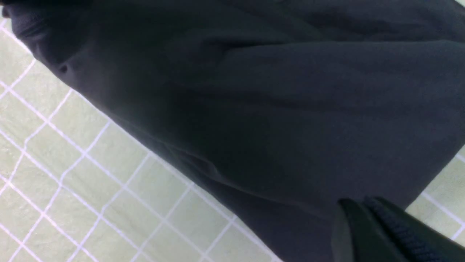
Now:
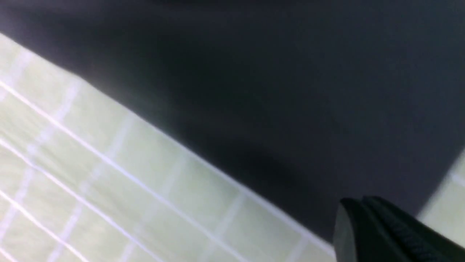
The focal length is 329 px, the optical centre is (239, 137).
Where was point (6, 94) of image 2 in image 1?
[44, 125]
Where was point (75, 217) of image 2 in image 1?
[94, 229]
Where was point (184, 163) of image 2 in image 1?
[186, 196]
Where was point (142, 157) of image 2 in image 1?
[153, 187]
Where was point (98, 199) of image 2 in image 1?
[115, 217]
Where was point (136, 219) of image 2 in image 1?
[144, 235]
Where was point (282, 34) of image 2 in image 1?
[269, 110]
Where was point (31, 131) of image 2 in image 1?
[63, 158]
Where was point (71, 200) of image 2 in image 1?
[92, 215]
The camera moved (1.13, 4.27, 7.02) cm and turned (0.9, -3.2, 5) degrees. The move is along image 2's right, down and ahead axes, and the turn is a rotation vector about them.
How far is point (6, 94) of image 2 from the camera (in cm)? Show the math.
In image 1: (44, 125)
Lens distortion: small
Corrected for the turn = (44, 125) rotated by (-0.9, 3.2, -5) degrees = (68, 146)
Shift in x = 68 - 6 = 62 px
Pixels from centre = 68 - 239 = -171 px
Depth = (focal length * move right - pixels from centre * move ahead) / shift = (329 * 1.13 - (-171) * 7.02) / 62 = (371.77 - (-1200.42)) / 62 = 1572.19 / 62 = 25.4 cm
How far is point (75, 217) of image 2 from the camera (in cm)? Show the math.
In image 1: (94, 229)
Lens distortion: small
Corrected for the turn = (94, 229) rotated by (-0.9, 3.2, -5) degrees = (123, 244)
Shift in x = 123 - 75 = 48 px
Pixels from centre = 123 - 239 = -116 px
Depth = (focal length * move right - pixels from centre * move ahead) / shift = (329 * 1.13 - (-116) * 7.02) / 48 = (371.77 - (-814.32)) / 48 = 1186.09 / 48 = 24.7 cm
